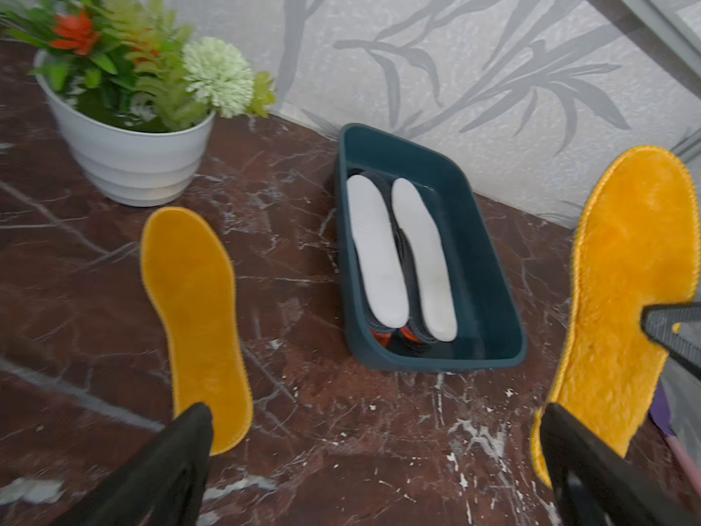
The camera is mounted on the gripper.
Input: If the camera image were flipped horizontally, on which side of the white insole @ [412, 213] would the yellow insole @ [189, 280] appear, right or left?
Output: right
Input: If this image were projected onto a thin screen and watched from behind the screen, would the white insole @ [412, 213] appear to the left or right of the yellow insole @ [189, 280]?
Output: left
